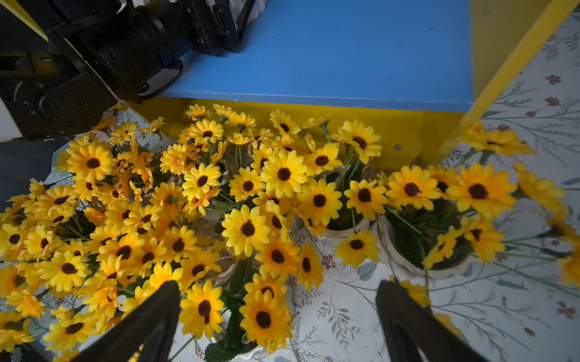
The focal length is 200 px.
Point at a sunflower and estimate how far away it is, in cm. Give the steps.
Location: (484, 189)
Endpoints: (477, 211), (489, 164)
Apparent size = sqrt((489 - 477)**2 + (211 - 164)**2) = 49 px
Physical size ~ 3.4 cm
Depth = focal length * physical size / apparent size = 200 * 3.4 / 49 = 13.9 cm
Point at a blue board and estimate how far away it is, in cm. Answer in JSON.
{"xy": [343, 53], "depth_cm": 23.4}
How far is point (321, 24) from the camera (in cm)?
26.3
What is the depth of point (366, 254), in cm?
17.6
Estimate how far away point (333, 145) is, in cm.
17.7
